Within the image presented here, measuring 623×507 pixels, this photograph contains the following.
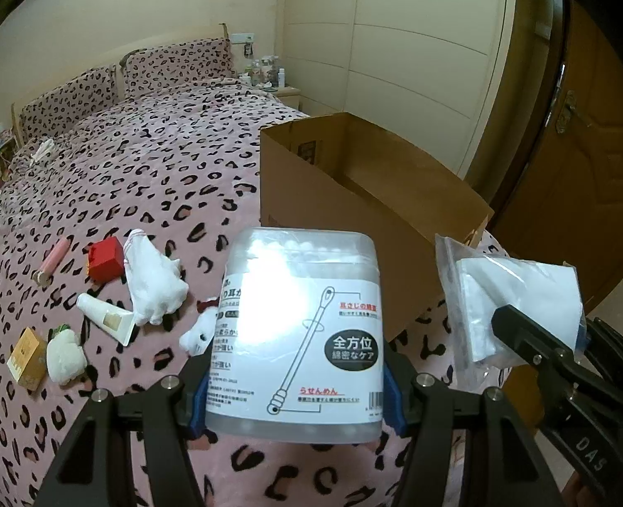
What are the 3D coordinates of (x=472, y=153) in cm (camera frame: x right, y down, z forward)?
(65.8, -40.9, 83.0)

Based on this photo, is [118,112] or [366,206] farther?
[118,112]

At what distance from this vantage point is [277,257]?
3.63 inches

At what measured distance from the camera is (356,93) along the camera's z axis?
1205 mm

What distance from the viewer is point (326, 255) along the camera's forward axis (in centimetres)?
9.4

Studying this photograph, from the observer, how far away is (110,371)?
0.213m

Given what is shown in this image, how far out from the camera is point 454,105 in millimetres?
790

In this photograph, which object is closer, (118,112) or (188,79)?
(118,112)

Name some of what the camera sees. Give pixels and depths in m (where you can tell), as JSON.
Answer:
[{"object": "cardboard box", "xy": [388, 219]}, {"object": "cotton-swab tub", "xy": [301, 331], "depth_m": 0.078}]

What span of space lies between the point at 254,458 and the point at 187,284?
23.0 centimetres

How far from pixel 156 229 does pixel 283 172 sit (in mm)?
254

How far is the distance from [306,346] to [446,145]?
1.142m

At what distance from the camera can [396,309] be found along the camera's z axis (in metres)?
0.214

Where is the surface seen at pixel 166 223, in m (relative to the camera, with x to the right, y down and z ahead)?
(-0.236, -0.050, 0.368)

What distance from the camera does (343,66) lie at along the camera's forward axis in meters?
1.171

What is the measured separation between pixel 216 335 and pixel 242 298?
0.016m

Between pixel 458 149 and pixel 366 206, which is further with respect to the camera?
pixel 458 149

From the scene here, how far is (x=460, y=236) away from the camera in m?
0.269
